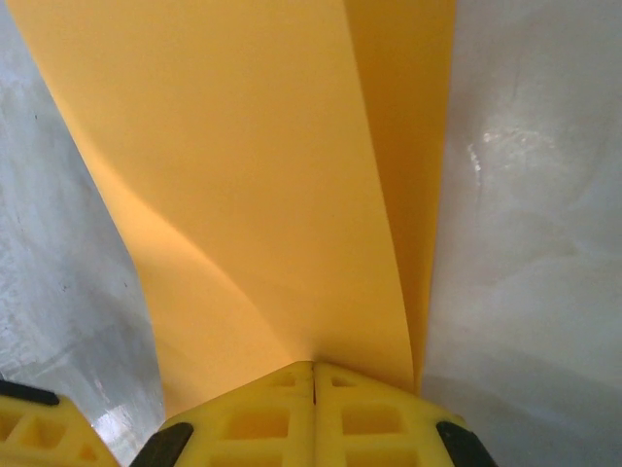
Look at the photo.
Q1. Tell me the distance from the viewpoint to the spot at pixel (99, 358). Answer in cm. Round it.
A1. Roughly 19 cm.

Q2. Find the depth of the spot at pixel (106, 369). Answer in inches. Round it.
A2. The spot at pixel (106, 369) sits about 7 in away.

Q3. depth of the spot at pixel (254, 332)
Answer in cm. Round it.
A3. Roughly 10 cm.

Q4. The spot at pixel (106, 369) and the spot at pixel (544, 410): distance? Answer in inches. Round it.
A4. Best guess: 7 in.

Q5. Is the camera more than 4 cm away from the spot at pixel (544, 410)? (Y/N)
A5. Y

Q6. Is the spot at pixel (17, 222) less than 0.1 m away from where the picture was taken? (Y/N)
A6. N

